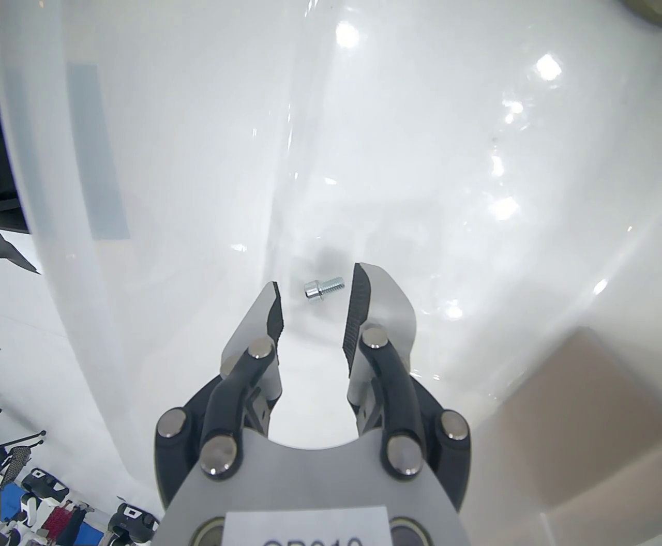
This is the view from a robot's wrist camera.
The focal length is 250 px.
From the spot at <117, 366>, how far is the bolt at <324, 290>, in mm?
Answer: 231mm
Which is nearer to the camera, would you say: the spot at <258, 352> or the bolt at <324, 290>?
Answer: the spot at <258, 352>
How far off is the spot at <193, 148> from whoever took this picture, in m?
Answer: 0.124m
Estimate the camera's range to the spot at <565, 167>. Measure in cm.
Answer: 10.0cm
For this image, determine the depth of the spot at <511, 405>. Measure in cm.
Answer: 14.9cm
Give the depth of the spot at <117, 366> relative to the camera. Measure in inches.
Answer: 9.3in
